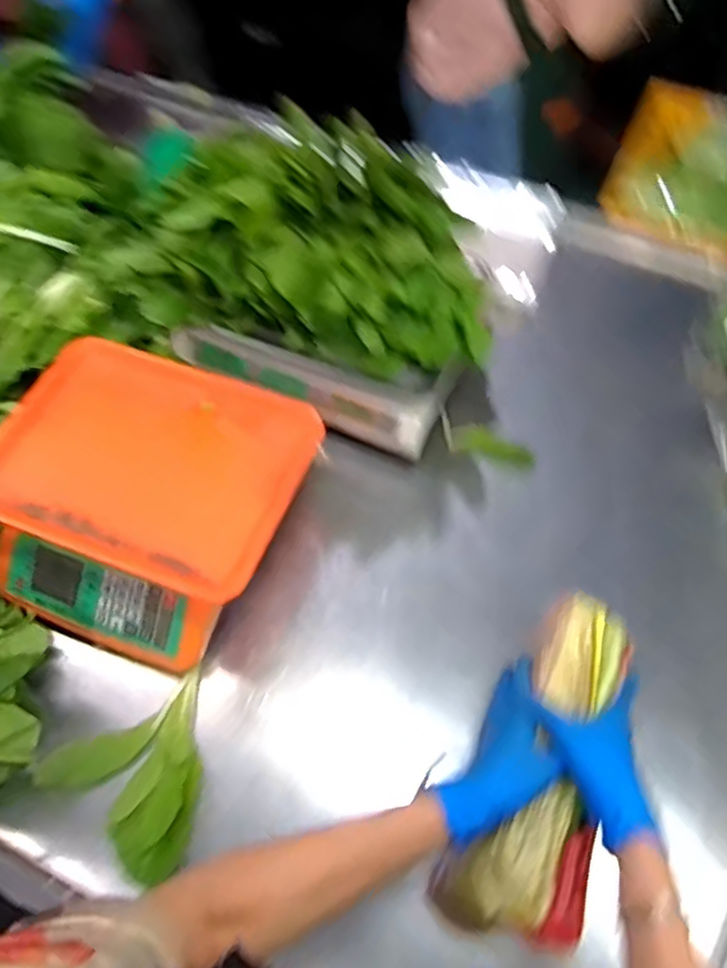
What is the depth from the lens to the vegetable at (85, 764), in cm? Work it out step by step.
Opposite edges: (30, 774), (200, 674)
True span across the view ≈ 18.4 cm
Apparent span = √((200 − 30)² + (774 − 674)²) = 197 px
Focal length ≈ 670 px
Depth = focal length × true span / apparent span = 670 × 18.4 / 197 = 62.6 cm
